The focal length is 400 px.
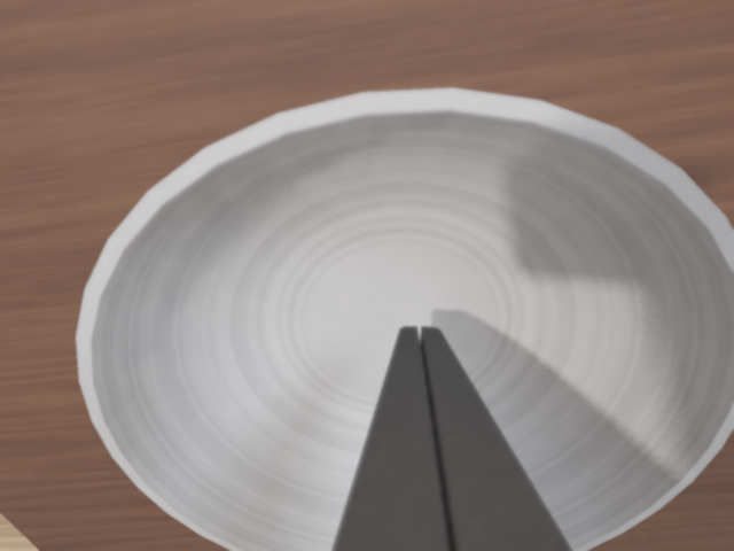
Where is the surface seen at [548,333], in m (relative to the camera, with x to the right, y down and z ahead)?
(0.058, 0.019, 0.128)

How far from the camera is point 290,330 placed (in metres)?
0.136

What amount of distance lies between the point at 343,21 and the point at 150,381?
4.13 inches

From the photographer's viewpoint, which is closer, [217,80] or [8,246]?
[217,80]

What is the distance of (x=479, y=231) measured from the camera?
0.115 metres

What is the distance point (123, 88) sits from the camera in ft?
0.340

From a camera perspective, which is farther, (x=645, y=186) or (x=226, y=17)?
(x=226, y=17)

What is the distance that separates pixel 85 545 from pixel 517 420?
240 millimetres

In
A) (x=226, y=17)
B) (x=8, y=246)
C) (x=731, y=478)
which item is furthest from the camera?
(x=731, y=478)

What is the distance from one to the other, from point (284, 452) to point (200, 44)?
0.130 m

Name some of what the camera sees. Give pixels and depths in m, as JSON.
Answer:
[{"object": "bowl", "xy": [375, 241], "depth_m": 0.119}]

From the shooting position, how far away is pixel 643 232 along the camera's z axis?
8.5 cm

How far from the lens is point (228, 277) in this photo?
11.2cm

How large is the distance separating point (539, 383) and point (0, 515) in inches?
10.82

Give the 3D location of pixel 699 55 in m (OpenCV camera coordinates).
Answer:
(0.081, -0.053, 0.097)

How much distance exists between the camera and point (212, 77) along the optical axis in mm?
102

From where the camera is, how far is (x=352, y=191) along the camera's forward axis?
10.2 centimetres

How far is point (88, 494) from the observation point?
194mm
